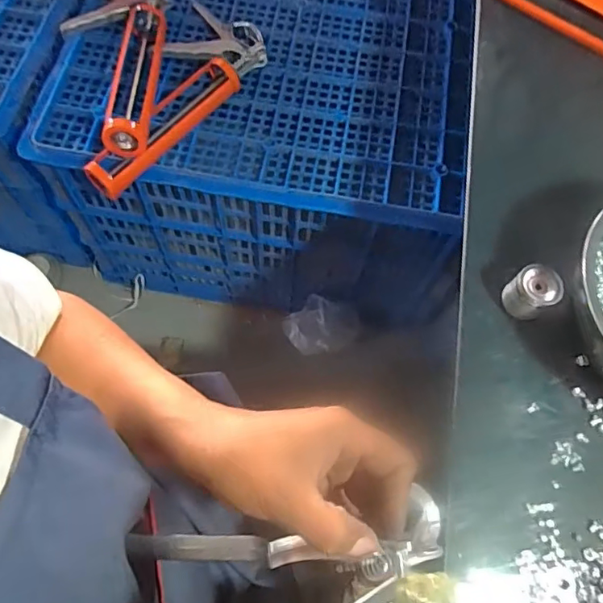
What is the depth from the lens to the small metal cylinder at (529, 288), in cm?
41.7
